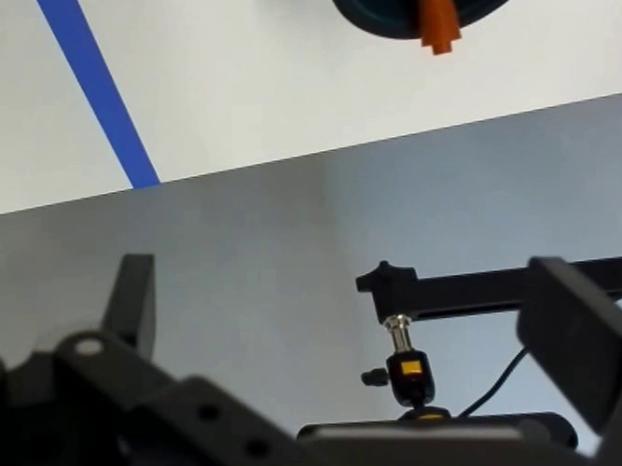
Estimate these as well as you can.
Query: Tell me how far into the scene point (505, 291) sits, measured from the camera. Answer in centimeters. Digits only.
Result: 51.1
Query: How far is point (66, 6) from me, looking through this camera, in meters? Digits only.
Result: 0.395
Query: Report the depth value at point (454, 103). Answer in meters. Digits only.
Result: 0.536
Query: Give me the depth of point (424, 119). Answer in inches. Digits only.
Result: 21.5
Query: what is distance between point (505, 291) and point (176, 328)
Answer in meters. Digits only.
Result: 0.815
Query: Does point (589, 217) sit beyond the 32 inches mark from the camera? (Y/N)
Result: Y.
